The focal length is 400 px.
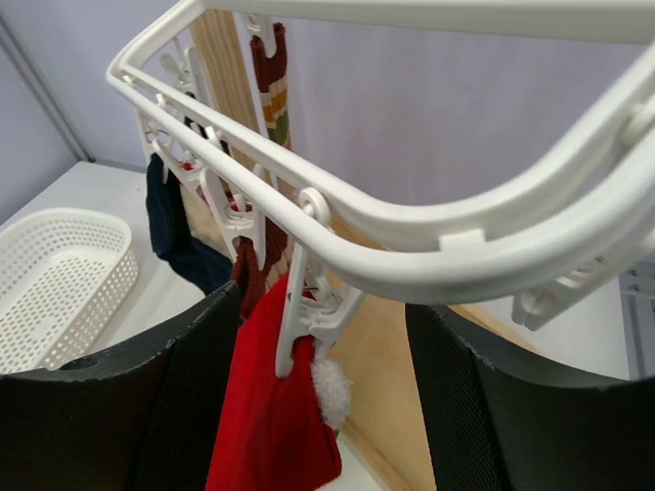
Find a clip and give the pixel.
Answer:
(308, 318)

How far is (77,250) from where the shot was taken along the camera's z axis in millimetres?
706

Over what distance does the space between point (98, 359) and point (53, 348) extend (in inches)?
20.79

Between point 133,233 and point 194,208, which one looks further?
point 133,233

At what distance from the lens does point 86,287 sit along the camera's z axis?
654 mm

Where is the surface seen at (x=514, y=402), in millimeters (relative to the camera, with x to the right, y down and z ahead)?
(30, 25, 63)

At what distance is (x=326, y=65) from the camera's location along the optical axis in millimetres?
569

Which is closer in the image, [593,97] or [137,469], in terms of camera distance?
[137,469]

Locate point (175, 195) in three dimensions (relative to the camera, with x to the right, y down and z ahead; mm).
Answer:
(-105, -34, 273)

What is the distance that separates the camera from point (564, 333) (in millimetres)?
540

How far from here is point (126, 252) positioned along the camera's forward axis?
597 mm

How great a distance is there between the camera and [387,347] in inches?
21.36

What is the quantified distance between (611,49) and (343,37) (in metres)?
0.314

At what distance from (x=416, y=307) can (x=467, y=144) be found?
50.6cm

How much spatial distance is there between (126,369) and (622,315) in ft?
2.167

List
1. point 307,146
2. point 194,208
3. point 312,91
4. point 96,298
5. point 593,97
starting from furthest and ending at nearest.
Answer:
point 307,146 → point 312,91 → point 96,298 → point 593,97 → point 194,208

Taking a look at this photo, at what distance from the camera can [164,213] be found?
278 millimetres

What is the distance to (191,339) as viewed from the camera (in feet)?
0.318
